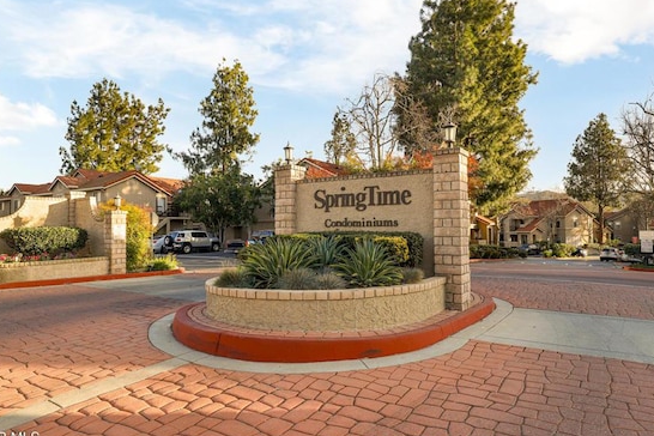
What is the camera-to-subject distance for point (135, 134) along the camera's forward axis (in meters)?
43.5

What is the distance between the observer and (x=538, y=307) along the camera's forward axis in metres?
7.84

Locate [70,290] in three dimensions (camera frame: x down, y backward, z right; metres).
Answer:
(1.84, -10.72, -6.55)

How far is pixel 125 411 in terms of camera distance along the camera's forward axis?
3617mm

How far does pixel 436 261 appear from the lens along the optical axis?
282 inches

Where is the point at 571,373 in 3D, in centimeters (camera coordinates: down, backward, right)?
(165, -438, 262)

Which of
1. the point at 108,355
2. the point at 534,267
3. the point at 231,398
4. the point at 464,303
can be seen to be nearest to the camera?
the point at 231,398

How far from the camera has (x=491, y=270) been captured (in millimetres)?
16559

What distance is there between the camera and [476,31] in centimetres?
2542

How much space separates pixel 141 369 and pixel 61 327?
9.52 ft

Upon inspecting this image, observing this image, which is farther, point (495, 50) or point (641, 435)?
point (495, 50)

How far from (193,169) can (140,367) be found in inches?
1410

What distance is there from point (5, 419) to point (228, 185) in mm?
30654

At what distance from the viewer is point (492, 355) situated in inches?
198

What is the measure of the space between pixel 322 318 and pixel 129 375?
224 centimetres

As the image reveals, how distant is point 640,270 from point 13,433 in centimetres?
2148

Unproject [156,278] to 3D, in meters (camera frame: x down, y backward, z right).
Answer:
(1.91, -13.24, -5.41)

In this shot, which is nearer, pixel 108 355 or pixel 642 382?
pixel 642 382

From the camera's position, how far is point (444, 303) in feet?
22.6

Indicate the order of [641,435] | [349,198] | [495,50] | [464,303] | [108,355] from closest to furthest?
[641,435]
[108,355]
[464,303]
[349,198]
[495,50]

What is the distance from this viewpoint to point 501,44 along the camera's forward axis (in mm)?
25535

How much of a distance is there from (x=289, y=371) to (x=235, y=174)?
31411 millimetres

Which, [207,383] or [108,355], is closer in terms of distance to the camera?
[207,383]
